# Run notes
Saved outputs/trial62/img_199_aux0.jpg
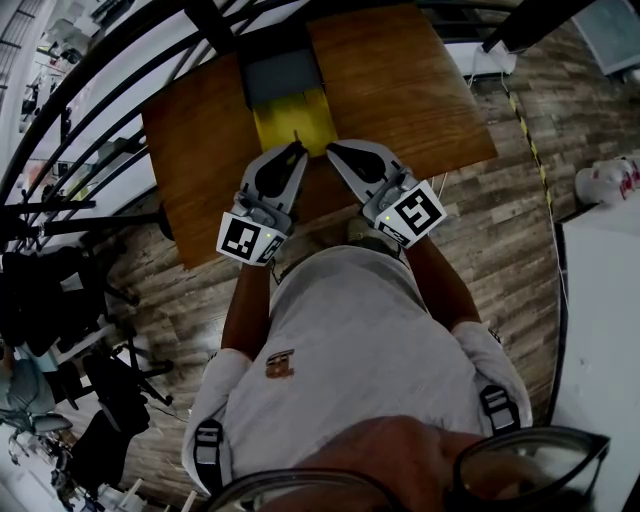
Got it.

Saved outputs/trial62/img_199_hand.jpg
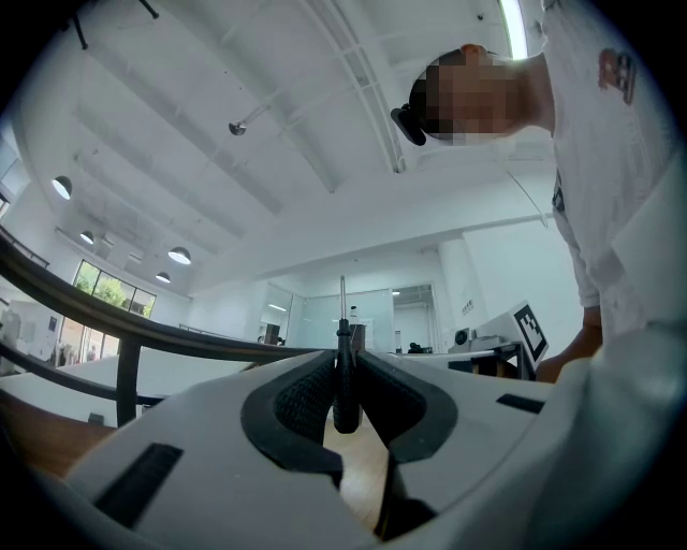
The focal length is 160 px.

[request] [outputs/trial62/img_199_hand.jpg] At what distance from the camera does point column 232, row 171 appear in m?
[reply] 2.75m.
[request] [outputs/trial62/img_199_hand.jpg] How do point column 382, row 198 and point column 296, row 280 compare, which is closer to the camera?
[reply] Point column 382, row 198.
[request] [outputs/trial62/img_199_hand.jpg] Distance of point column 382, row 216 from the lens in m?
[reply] 2.43m.
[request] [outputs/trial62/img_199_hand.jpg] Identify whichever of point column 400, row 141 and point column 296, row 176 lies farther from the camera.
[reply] Point column 296, row 176.
